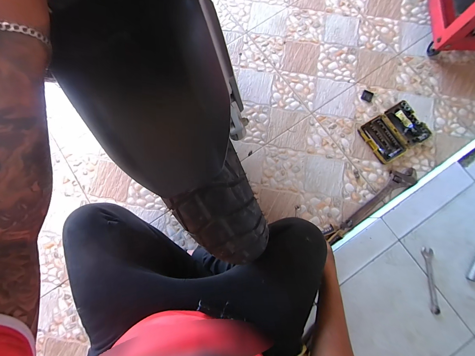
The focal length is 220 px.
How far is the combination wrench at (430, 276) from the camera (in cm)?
60.3
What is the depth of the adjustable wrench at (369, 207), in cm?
71.1
